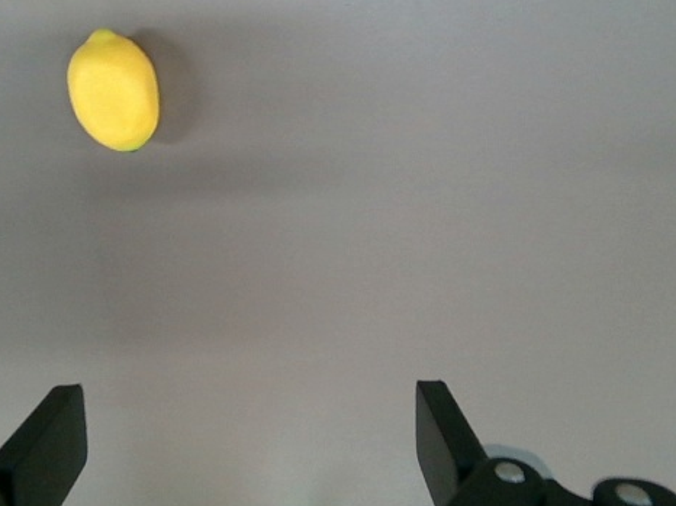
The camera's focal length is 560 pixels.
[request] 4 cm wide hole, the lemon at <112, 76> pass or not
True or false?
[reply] false
